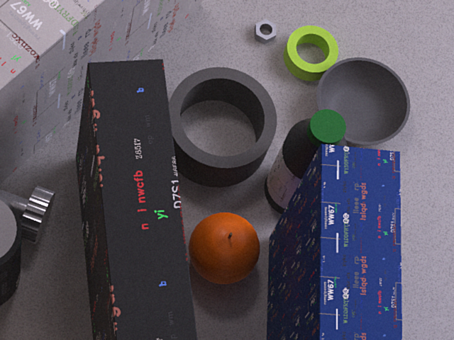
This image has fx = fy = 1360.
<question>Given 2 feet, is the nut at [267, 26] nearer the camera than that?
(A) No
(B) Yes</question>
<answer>A</answer>
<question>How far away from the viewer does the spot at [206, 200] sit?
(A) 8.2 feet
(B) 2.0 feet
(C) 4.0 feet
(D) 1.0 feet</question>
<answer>C</answer>
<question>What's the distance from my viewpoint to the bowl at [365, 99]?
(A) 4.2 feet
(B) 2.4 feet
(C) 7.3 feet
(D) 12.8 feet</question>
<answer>A</answer>
